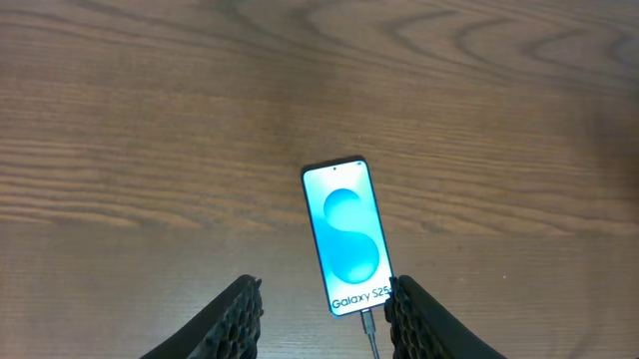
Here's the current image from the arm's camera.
Input: Please say if the phone is on the left or right of the tool.
Output: right
Input: What's the remaining forward stroke to the phone? Answer in mm. Digits only.
Output: 207
